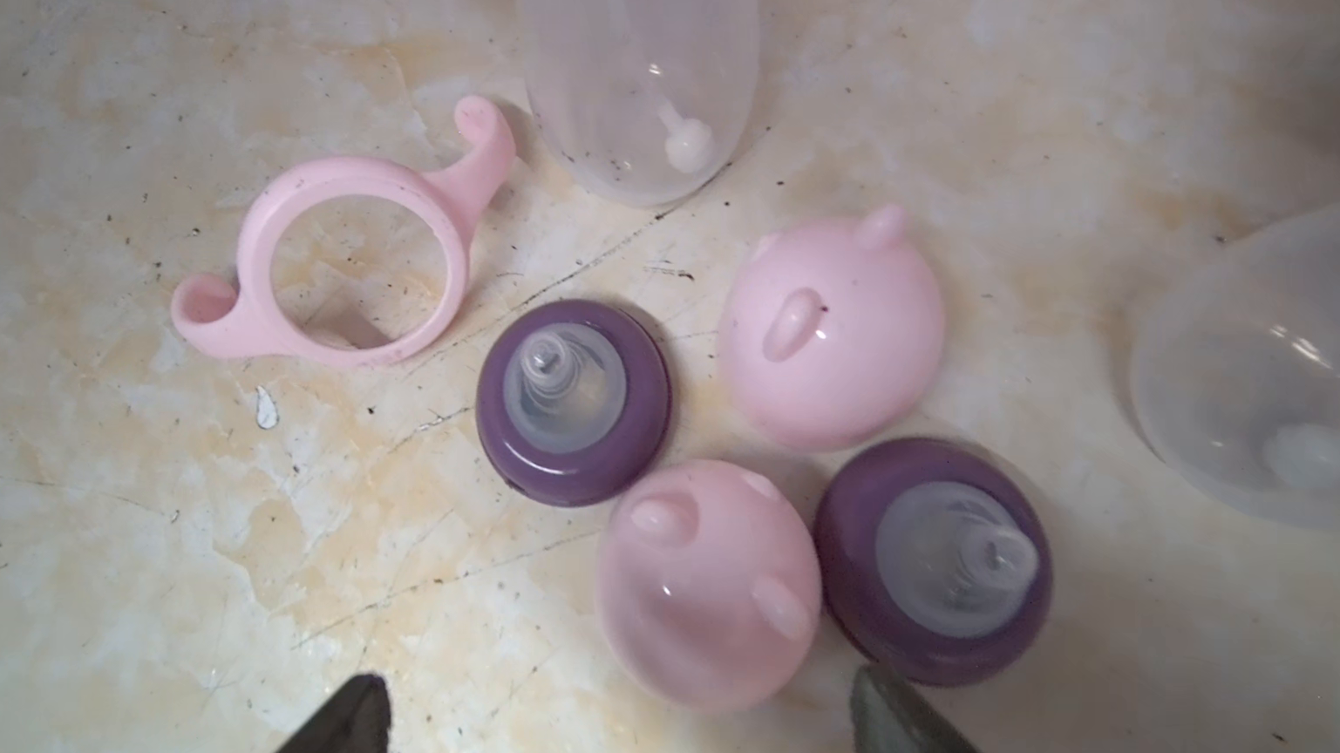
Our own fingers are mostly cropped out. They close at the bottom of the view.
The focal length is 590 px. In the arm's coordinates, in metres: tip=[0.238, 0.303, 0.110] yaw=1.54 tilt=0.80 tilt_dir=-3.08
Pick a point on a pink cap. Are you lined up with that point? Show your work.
Pink cap: pixel (831, 329)
Spot straight below the gripper: (638, 679)
Offset right in the picture: about 0.053 m
Offset up in the picture: about 0.085 m
Picture right, in the arm's axes = (cos(yaw), sin(yaw)) = (cos(1.54), sin(1.54)) = (0.031, 1.000)
Picture up, in the arm's axes = (-sin(yaw), cos(yaw)) = (-1.000, 0.031)
Move = offset right * picture right + offset up * picture up = 0.053 * (0.031, 1.000) + 0.085 * (-1.000, 0.031) = (-0.083, 0.056) m
Goal = tip + move = (0.238, 0.303) + (-0.083, 0.056) = (0.155, 0.359) m
Length of the move = sqrt((-0.083)^2 + 0.056^2) = 0.100 m
Lined up (within 0.02 m)? 0.100 >= 0.02, so no
